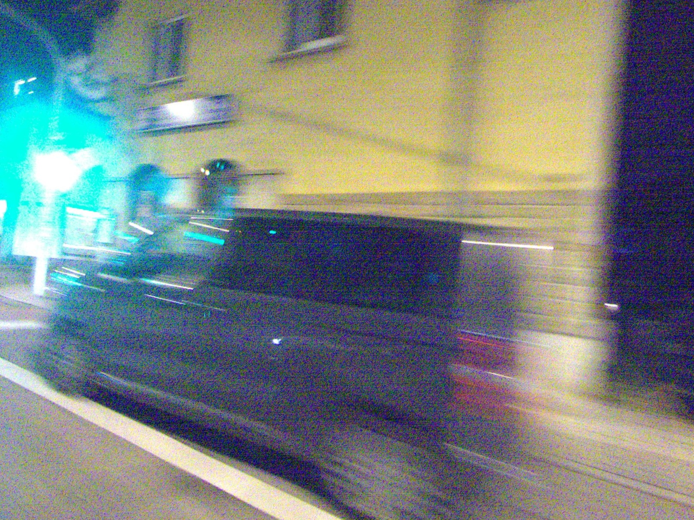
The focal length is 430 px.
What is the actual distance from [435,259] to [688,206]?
50.5 m

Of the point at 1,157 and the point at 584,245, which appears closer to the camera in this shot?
the point at 584,245

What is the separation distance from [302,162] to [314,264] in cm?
538

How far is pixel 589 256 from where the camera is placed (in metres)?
5.25

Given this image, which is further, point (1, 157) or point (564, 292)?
point (1, 157)

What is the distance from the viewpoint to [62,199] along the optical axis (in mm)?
21703

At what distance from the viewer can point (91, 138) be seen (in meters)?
11.4

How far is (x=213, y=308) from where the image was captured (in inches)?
126

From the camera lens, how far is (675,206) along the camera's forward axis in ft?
141

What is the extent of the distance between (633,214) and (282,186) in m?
53.1

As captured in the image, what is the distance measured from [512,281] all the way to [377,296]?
0.81m

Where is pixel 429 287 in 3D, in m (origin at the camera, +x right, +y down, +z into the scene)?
(0.48, 0.15, 2.46)

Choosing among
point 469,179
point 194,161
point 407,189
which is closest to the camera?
point 469,179

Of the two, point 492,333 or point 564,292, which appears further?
point 564,292

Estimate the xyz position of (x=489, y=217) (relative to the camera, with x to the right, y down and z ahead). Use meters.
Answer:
(2.00, -0.56, 5.92)

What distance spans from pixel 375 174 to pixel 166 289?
14.2 feet

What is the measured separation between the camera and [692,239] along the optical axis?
3914 centimetres

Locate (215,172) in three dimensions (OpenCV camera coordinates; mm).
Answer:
(-2772, -1772, 9200)

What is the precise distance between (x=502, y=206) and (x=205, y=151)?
6239 millimetres

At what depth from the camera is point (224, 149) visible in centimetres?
884

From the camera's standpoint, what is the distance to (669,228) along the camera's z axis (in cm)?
4036

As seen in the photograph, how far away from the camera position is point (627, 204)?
48325 millimetres

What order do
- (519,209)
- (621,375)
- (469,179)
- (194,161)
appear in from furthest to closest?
(194,161), (621,375), (469,179), (519,209)
